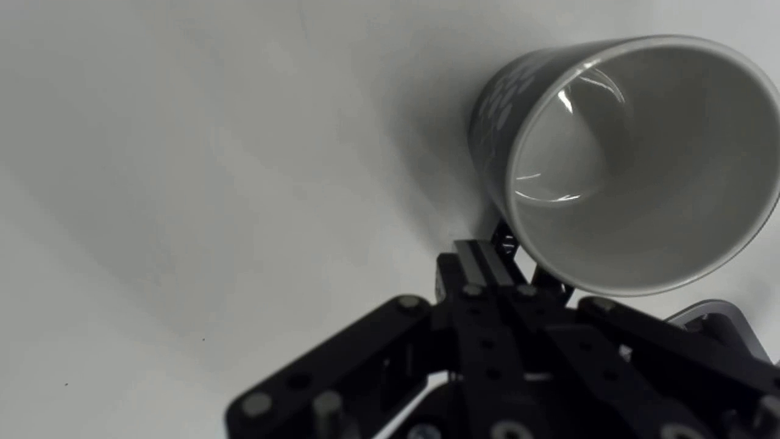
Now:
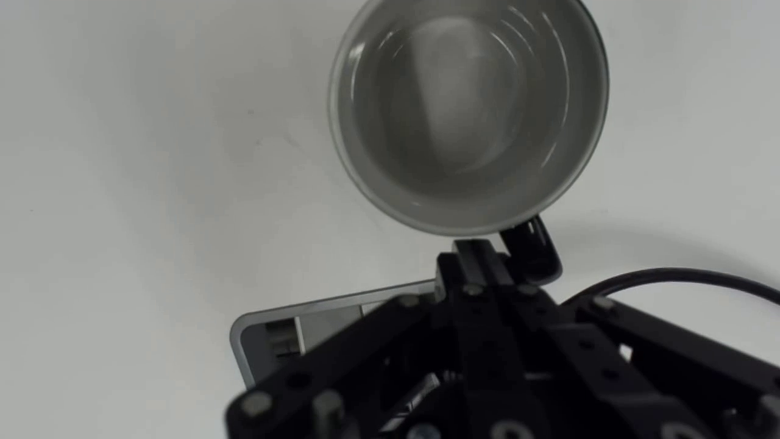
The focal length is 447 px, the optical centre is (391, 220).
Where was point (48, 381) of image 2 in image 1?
out of view
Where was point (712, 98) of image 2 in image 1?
out of view
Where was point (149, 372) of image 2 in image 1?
out of view
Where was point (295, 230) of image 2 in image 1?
hidden
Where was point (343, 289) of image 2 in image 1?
hidden
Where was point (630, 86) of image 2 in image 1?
out of view
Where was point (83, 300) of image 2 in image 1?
out of view
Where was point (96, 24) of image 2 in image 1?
[287, 217]
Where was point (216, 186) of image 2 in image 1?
hidden
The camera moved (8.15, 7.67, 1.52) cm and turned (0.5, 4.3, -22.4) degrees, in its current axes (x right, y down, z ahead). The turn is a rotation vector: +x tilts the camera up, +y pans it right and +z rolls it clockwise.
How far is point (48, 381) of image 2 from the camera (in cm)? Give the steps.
Same point in image 1: out of view, so can't triangulate
Depth by eye ≈ 30.2 cm
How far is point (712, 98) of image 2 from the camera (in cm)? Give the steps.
Same point in image 1: out of view, so can't triangulate
Depth by eye ≈ 21.3 cm
